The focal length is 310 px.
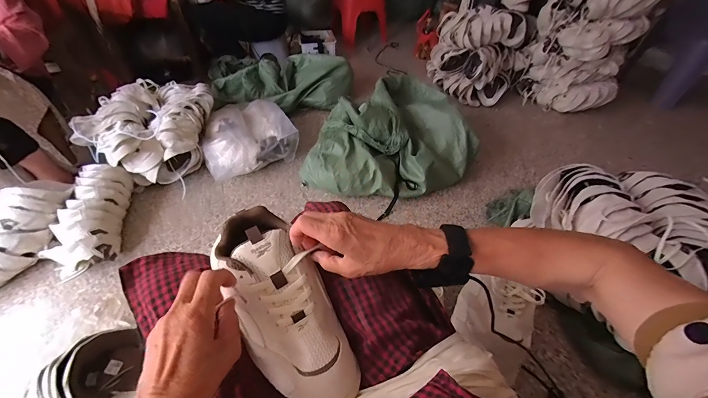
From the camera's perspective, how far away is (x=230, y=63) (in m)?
1.702

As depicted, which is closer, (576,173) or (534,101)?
(576,173)

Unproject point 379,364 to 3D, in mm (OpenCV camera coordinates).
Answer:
(30, 194, 363)

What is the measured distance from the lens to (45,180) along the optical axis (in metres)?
1.030

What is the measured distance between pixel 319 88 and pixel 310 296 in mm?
1298

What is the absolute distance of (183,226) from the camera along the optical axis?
1038 millimetres

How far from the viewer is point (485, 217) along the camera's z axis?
1091mm

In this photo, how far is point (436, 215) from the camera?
1087mm

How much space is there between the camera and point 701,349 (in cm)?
20.9

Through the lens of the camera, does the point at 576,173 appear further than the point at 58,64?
No

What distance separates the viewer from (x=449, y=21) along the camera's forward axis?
60.43 inches

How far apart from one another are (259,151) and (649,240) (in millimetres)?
1143

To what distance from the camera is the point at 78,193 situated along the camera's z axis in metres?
0.976

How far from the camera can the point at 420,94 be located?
1.283 metres

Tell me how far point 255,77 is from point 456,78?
1001mm

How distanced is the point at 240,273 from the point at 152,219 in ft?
2.930

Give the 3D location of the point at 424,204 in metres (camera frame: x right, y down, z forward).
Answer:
(0.257, 0.019, 1.117)

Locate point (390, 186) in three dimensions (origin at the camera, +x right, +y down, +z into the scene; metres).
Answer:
(0.128, -0.043, 1.075)

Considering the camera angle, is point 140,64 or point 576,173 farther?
point 140,64

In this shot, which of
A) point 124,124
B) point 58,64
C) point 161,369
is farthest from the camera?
point 58,64

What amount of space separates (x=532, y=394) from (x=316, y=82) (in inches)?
52.91

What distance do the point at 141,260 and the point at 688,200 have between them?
1162 mm

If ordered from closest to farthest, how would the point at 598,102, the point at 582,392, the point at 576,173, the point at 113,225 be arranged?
the point at 582,392 < the point at 576,173 < the point at 113,225 < the point at 598,102
